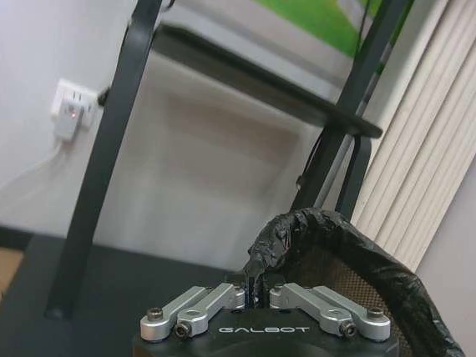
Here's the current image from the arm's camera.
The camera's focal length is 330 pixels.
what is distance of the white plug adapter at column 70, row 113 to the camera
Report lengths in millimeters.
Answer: approx. 729 mm
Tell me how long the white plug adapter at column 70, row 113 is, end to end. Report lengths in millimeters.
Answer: approx. 92 mm
